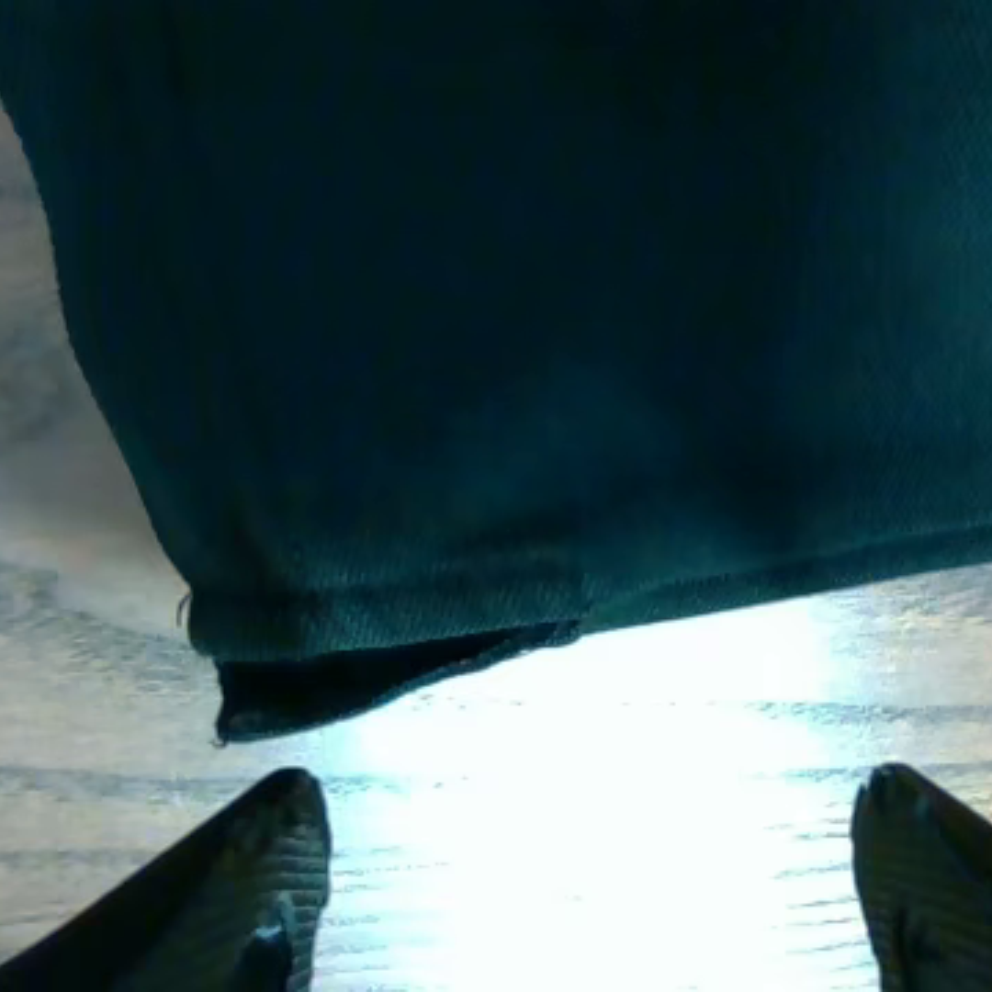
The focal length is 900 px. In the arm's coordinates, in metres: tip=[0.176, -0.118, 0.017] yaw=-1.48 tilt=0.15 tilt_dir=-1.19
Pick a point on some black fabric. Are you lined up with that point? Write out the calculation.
Black fabric: at (626, 312)
Spot straight below the gripper: (556, 659)
Error right in the picture ≈ 0.007 m
Error up in the picture ≈ 0.048 m
Picture right, in the arm's axes = (cos(yaw), sin(yaw)) = (cos(-1.48), sin(-1.48)) = (0.091, -0.996)
Picture up, in the arm's axes = (-sin(yaw), cos(yaw)) = (0.996, 0.091)
Move = error right × picture right + error up × picture up = 0.007 × (0.091, -0.996) + 0.048 × (0.996, 0.091) = (0.048, -0.003) m
Goal = tip + move = (0.176, -0.118) + (0.048, -0.003) = (0.224, -0.121) m
Distance to move = √(0.048² + (-0.003)²) = 0.048 m
Lined up (within 0.02 m)? 0.048 ≥ 0.02, so no
